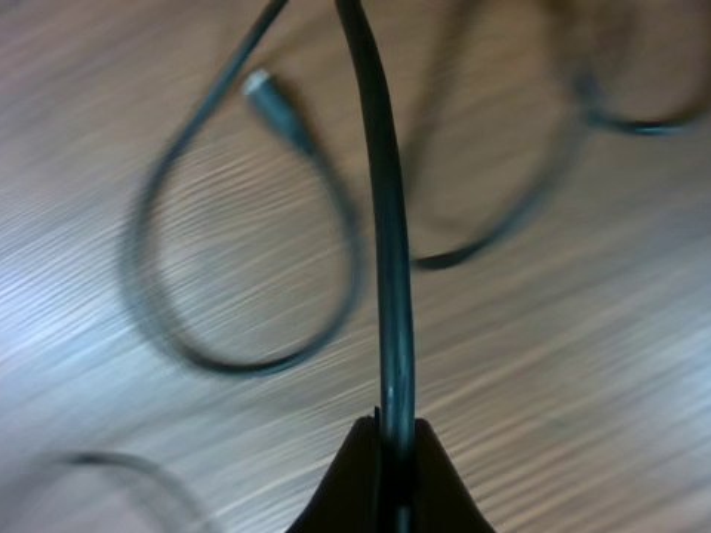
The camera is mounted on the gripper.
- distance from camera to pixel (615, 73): 21.5 centimeters
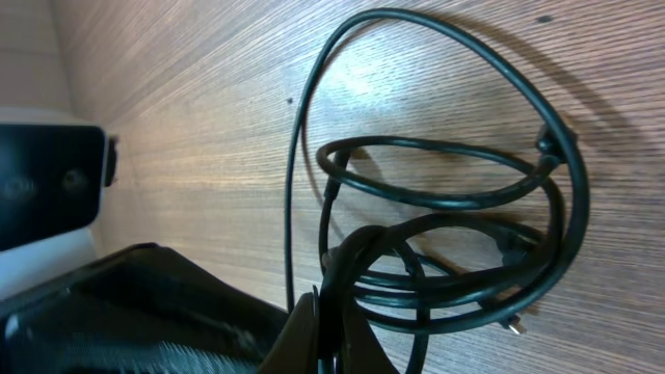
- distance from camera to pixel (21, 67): 61.9 centimeters
